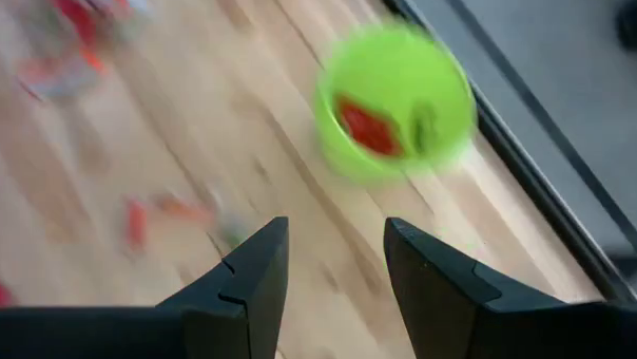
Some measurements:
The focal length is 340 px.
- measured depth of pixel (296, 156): 39.8 cm
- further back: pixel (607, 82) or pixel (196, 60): pixel (607, 82)
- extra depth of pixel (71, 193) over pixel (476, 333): 27.7 cm
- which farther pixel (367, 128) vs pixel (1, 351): pixel (367, 128)
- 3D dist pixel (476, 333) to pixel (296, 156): 34.4 cm
